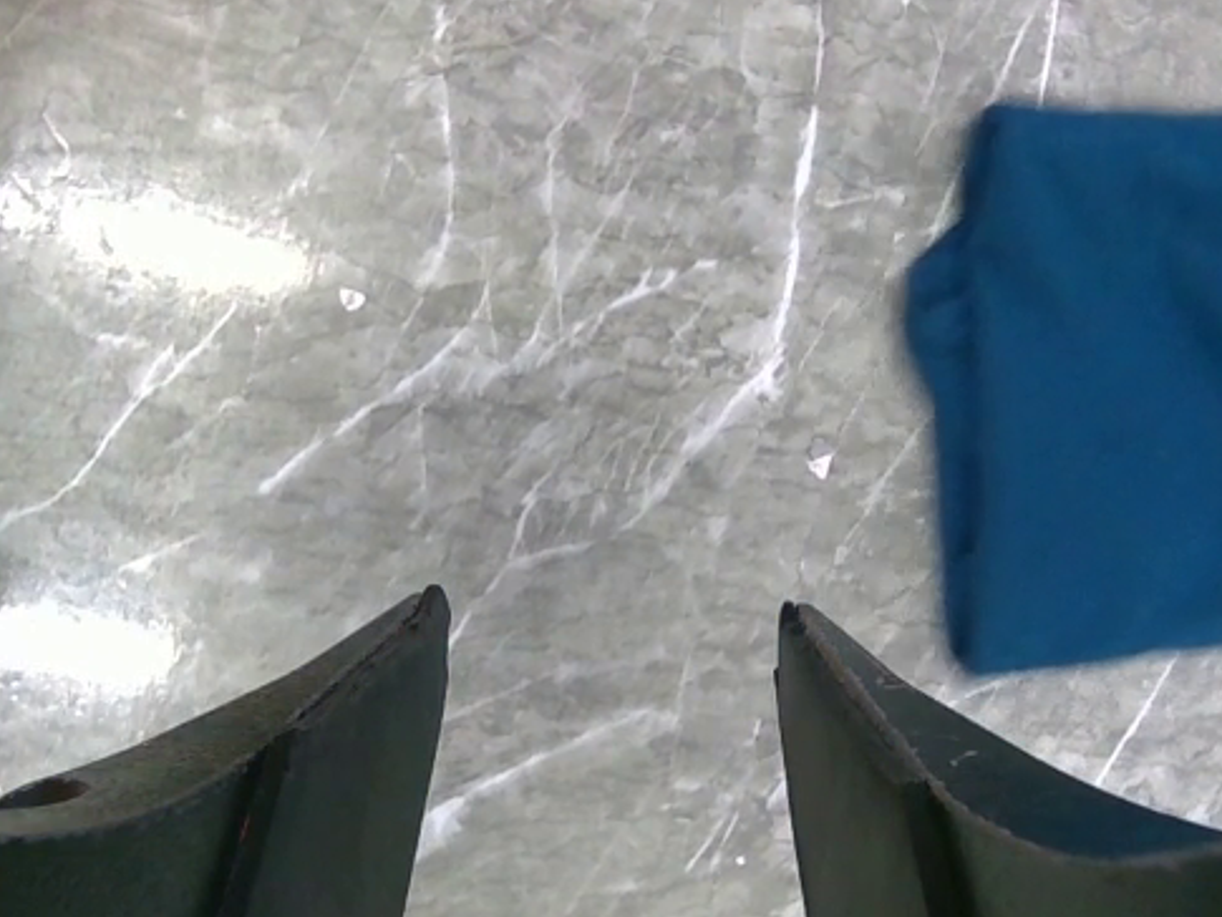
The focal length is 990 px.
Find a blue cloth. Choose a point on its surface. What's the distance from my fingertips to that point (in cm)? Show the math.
Where the fingertips would meet: pixel (609, 622), depth ≈ 14.9 cm
Blue cloth: pixel (1182, 323), depth ≈ 39.0 cm
Forward = object depth - fingertip depth = 39.0 - 14.9 = 24.1 cm
Right of the fingertips ≈ 21.9 cm
Down from the fingertips ≈ -9.0 cm
Straight-line distance = √(forward² + right² + down²) = √(24.1² + 21.9² + (-9.0)²) = 33.8 cm
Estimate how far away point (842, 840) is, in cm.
10.2
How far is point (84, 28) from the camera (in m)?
0.27
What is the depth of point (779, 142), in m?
0.34
